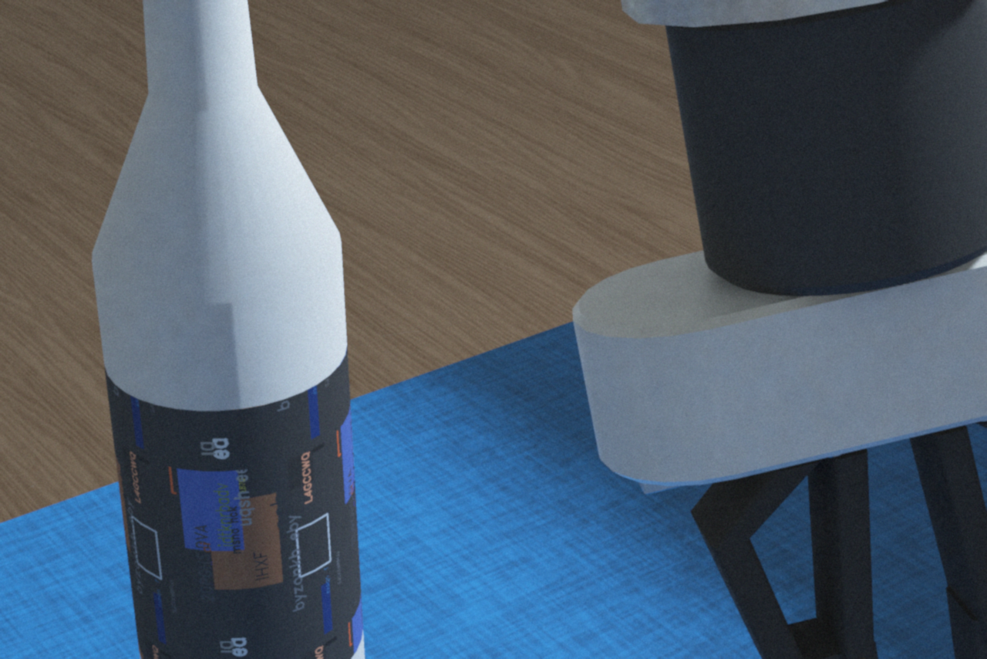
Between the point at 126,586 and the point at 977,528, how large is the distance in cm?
41.5

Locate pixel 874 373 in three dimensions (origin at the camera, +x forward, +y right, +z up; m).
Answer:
(0.427, 0.081, -0.009)

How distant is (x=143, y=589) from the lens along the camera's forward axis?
64.9 centimetres

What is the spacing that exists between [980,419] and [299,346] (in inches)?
9.24

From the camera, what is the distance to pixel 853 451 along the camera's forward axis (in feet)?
1.423

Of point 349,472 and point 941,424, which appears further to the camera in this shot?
point 349,472

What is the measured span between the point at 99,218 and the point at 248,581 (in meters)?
2.080

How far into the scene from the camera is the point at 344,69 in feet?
10.259

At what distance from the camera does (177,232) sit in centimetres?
58.3

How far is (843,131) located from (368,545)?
435 mm

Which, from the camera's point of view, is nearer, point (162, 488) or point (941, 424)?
point (941, 424)

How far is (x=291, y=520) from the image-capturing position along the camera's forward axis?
0.626 metres

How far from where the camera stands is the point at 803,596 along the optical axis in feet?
2.518

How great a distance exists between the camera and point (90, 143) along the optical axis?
9.438 ft

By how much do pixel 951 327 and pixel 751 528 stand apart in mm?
64

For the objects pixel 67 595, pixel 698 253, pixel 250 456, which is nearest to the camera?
pixel 698 253

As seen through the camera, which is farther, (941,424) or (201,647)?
(201,647)

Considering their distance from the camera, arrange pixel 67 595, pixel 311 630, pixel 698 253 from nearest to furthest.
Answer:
pixel 698 253 < pixel 311 630 < pixel 67 595

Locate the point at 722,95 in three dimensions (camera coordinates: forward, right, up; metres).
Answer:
(0.414, 0.047, 0.048)

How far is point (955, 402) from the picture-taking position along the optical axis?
0.432 metres

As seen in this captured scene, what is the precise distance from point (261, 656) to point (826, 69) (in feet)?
1.058

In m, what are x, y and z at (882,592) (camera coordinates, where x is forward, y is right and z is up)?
(0.769, 0.149, -0.100)

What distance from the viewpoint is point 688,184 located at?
272.0cm
